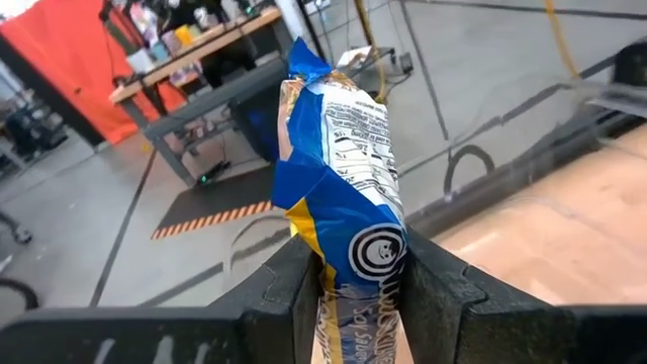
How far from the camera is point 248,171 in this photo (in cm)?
231.3

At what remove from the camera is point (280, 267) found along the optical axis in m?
0.073

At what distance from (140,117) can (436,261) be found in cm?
247.0

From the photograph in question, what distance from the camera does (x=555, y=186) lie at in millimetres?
272

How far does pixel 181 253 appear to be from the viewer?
6.164 ft

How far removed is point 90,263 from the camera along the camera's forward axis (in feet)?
7.213

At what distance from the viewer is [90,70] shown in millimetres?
3382

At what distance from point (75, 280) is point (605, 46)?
3548 mm

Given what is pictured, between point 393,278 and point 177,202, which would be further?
point 177,202

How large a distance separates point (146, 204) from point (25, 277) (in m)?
0.982

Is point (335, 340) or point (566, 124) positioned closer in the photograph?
point (335, 340)

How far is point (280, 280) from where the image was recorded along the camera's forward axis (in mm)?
67

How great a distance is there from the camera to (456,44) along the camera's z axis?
267.3cm

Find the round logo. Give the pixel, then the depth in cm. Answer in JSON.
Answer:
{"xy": [376, 252], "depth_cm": 8.3}

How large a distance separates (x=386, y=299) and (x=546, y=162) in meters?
0.262

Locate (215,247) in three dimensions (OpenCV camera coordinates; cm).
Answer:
(-60.6, 34.0, 179.7)

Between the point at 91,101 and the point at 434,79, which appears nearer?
the point at 434,79

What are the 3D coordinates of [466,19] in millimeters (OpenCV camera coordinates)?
(1301, -1534, 3009)
